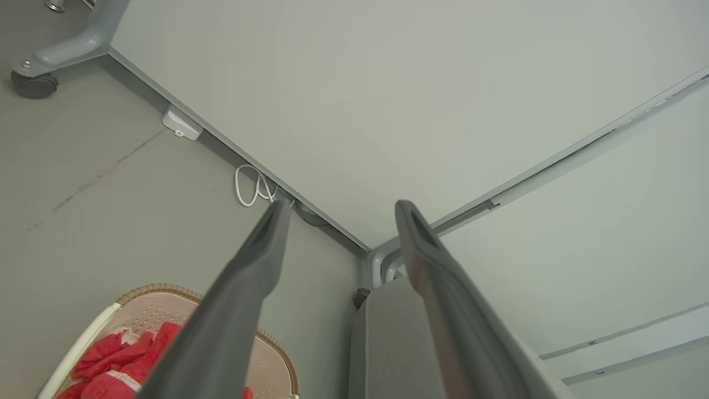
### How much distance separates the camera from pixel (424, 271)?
7.2 centimetres

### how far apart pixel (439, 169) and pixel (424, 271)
75.3 centimetres

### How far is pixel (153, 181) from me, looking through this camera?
60.7 centimetres

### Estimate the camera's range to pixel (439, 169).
78.5 centimetres

